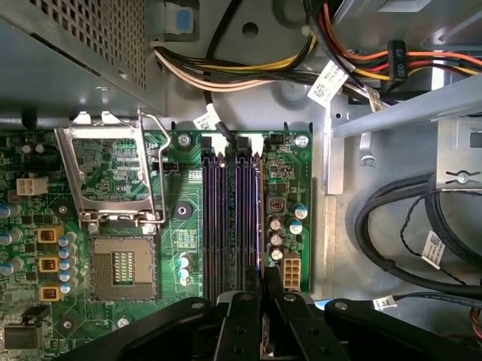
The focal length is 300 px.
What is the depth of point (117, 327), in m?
0.192
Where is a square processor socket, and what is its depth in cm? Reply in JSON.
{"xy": [123, 259], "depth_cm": 18.7}
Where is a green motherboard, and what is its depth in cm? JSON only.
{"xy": [69, 292], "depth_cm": 19.0}
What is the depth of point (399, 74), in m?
0.155
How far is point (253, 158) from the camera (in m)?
0.175
